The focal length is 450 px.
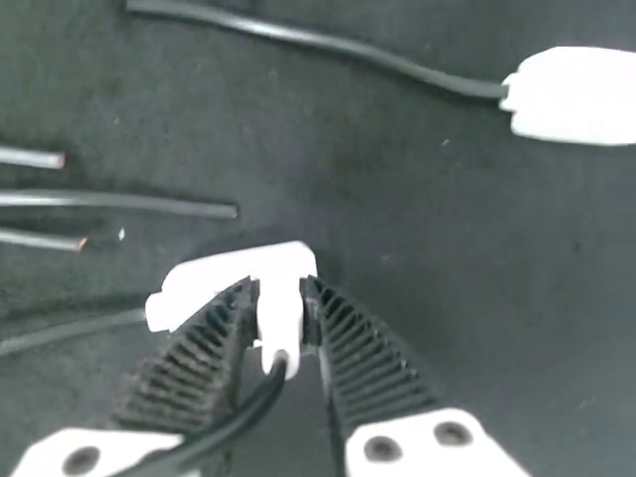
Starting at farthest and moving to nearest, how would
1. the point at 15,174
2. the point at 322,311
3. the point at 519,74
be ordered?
the point at 519,74, the point at 15,174, the point at 322,311

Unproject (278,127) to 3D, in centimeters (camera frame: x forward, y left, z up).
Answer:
(15.6, 1.2, 3.6)

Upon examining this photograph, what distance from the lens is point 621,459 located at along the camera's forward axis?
8.59 inches

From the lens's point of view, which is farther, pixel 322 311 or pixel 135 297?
pixel 135 297

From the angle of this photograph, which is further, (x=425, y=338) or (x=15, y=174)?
(x=425, y=338)

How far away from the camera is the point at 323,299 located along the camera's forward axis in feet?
0.401

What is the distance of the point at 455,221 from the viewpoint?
0.178 metres

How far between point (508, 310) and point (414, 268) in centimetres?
4.7

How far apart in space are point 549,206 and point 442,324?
0.065 metres

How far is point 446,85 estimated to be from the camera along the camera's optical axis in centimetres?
16.3

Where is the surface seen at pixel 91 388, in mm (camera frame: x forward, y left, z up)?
(156, 76, -53)

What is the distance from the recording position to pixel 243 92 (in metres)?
0.152

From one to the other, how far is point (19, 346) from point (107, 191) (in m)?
0.059

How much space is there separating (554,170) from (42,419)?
0.693 feet

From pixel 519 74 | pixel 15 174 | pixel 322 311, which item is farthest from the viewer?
pixel 519 74

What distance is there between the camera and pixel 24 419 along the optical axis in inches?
6.02

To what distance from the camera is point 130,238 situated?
5.97 inches

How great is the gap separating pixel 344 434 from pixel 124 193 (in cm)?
10.9

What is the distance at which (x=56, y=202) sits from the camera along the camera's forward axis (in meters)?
0.145

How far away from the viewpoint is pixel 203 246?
0.156 m

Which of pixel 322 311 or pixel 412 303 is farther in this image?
pixel 412 303

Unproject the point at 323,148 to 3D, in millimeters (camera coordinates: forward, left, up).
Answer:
(161, -4, 30)

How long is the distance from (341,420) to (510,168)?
0.133 metres
